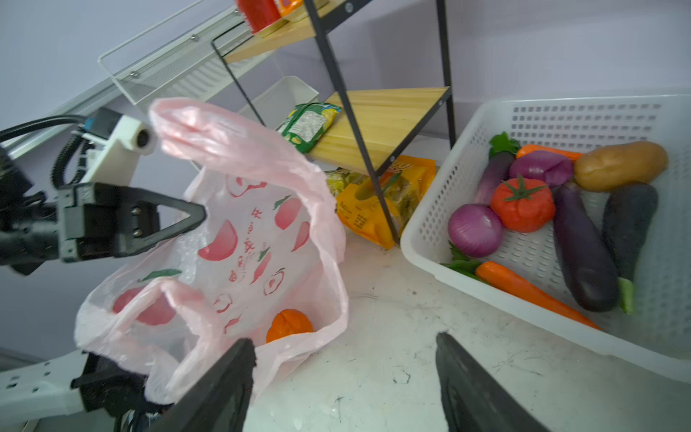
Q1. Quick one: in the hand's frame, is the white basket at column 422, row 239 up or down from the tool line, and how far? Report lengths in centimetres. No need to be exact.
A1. down 10 centimeters

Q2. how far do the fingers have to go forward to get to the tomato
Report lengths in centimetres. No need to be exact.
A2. approximately 23 centimeters

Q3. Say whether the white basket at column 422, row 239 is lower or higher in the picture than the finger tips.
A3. higher

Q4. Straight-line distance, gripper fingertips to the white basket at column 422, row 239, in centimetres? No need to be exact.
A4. approximately 28 centimeters

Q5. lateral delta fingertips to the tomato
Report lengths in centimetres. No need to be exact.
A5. right 25 centimeters

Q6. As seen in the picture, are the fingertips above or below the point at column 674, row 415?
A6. above

